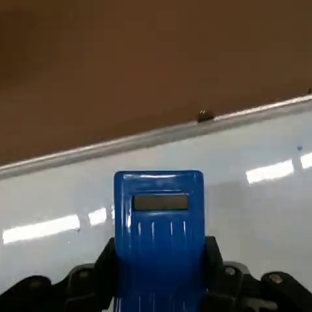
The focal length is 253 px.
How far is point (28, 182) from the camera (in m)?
0.27
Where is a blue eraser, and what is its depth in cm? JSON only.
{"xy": [157, 214], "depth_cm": 12.9}
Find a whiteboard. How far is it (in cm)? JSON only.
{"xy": [281, 188], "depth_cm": 23.0}
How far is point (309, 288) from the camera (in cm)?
20.7
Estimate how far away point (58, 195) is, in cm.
26.2
